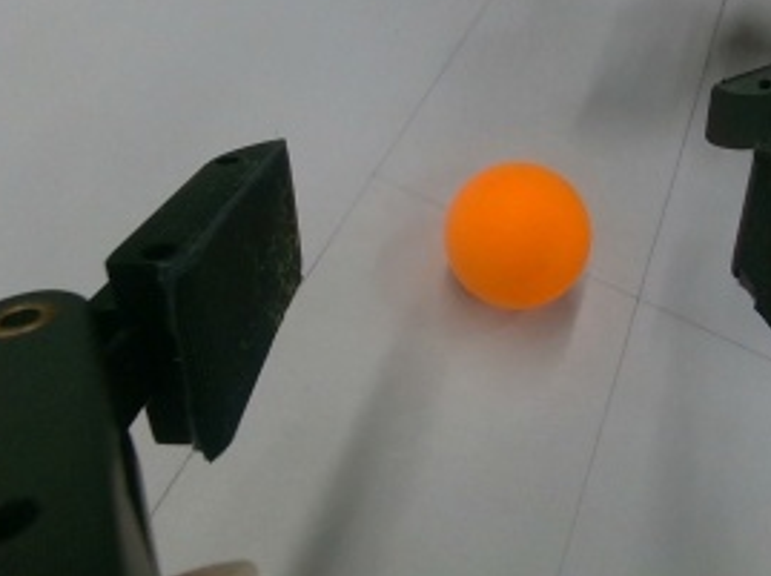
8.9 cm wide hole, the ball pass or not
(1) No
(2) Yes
2
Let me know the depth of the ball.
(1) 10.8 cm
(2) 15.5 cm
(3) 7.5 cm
2
